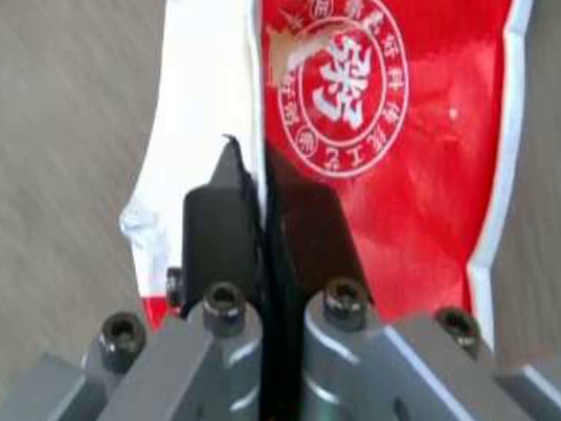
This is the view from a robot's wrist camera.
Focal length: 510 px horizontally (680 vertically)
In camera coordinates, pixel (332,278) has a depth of 10.4cm.
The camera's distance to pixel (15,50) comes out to 30.5cm.
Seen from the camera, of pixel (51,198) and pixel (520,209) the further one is pixel (51,198).
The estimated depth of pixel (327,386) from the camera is 9.5cm.
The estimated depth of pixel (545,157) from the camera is 21.2cm.
